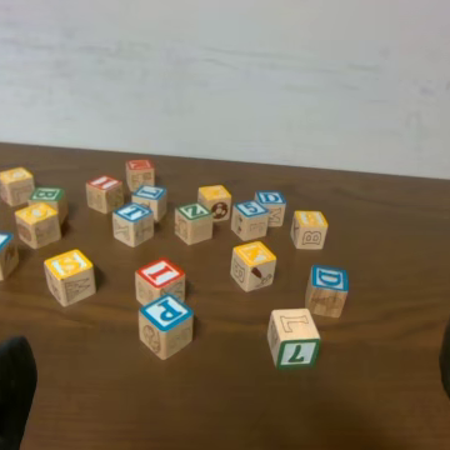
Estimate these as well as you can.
If the robot turned its wrist camera as little as possible so that the blue-printed cube at (329, 281) ended up dead centre, would it turn right or left?
right
Which side of the block at (165, 314), right or left as the camera sees it, would you poke so that it slides farther from the blue-printed cube at (329, 281)?
right
Relative to the gripper in the camera image, which side does the block at (165, 314) leave unoccupied, right or left?
right
